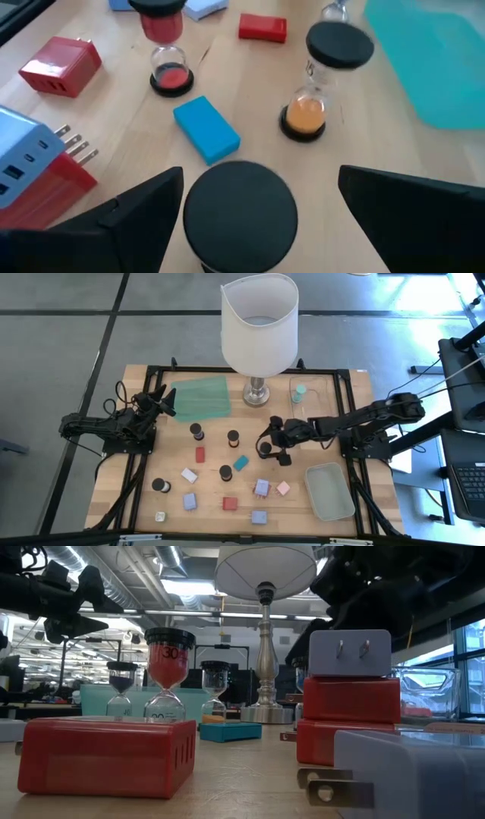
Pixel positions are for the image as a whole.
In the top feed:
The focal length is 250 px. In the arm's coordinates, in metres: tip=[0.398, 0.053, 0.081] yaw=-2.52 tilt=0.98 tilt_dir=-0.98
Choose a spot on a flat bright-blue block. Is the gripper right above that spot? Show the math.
Flat bright-blue block: pixel (206, 129)
Where the gripper would land: (248, 233)
Gap right in the picture ≈ -0.038 m
Gap up in the picture ≈ 0.084 m
Picture right, in the arm's axes = (cos(yaw), sin(yaw)) = (cos(-2.52), sin(-2.52)) = (-0.813, -0.582)
Picture up, in the arm's axes = (-sin(yaw), cos(yaw)) = (0.582, -0.813)
Move = gap right * picture right + gap up * picture up = -0.038 * (-0.813, -0.582) + 0.084 * (0.582, -0.813) = (0.080, -0.046) m
Goal = tip + move = (0.398, 0.053) + (0.080, -0.046) = (0.478, 0.007) m
Length of the move = sqrt(0.080^2 + (-0.046)^2) = 0.092 m
Lined up (within 0.02 m)? 0.092 >= 0.02, so no
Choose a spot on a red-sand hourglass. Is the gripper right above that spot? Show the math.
Red-sand hourglass: pixel (171, 70)
Where the gripper would land: (248, 233)
Gap right in the picture ≈ -0.080 m
Gap up in the picture ≈ 0.152 m
Picture right, in the arm's axes = (cos(yaw), sin(yaw)) = (cos(-2.52), sin(-2.52)) = (-0.813, -0.582)
Picture up, in the arm's axes = (-sin(yaw), cos(yaw)) = (0.582, -0.813)
Move = gap right * picture right + gap up * picture up = -0.080 * (-0.813, -0.582) + 0.152 * (0.582, -0.813) = (0.154, -0.077) m
Goal = tip + move = (0.398, 0.053) + (0.154, -0.077) = (0.552, -0.024) m
Length of the move = sqrt(0.154^2 + (-0.077)^2) = 0.172 m
Lined up (within 0.02 m)? 0.172 >= 0.02, so no
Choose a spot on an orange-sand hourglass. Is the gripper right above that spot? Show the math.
Orange-sand hourglass: pixel (305, 116)
Where the gripper would land: (248, 233)
Gap right in the picture ≈ 0.051 m
Gap up in the picture ≈ 0.099 m
Picture right, in the arm's axes = (cos(yaw), sin(yaw)) = (cos(-2.52), sin(-2.52)) = (-0.813, -0.582)
Picture up, in the arm's axes = (-sin(yaw), cos(yaw)) = (0.582, -0.813)
Move = gap right * picture right + gap up * picture up = 0.051 * (-0.813, -0.582) + 0.099 * (0.582, -0.813) = (0.016, -0.110) m
Goal = tip + move = (0.398, 0.053) + (0.016, -0.110) = (0.414, -0.057) m
Length of the move = sqrt(0.016^2 + (-0.110)^2) = 0.111 m
Lined up (within 0.02 m)? 0.111 >= 0.02, so no
